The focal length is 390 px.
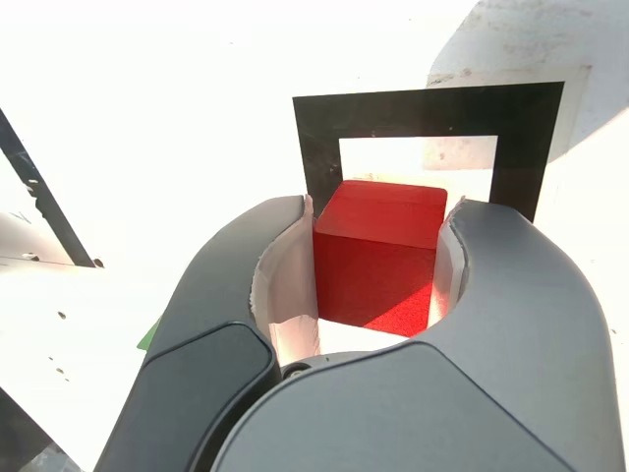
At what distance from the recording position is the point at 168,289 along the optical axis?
261mm

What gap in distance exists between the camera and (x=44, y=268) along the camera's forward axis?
0.965 ft

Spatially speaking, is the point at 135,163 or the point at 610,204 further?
the point at 135,163

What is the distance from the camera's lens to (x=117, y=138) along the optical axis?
19.8 centimetres

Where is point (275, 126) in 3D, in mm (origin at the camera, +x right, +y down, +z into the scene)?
(-16, -48, 168)

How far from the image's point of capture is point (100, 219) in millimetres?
240

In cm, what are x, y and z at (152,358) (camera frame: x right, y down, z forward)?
(-2.9, 2.2, 6.9)

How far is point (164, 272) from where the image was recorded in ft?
0.826

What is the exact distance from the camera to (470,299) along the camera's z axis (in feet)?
0.231

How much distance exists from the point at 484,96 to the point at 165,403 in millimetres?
138

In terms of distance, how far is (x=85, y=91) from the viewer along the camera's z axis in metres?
0.187

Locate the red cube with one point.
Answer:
(377, 257)

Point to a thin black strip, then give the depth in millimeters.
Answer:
(39, 198), 246 millimeters

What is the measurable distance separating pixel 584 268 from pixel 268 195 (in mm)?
145

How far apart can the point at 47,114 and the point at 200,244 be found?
105 millimetres

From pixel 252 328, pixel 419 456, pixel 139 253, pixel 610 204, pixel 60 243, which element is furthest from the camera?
pixel 60 243

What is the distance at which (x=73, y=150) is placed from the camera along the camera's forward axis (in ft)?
0.697

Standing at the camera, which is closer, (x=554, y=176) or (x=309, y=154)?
(x=554, y=176)

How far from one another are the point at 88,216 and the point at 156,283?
60 mm
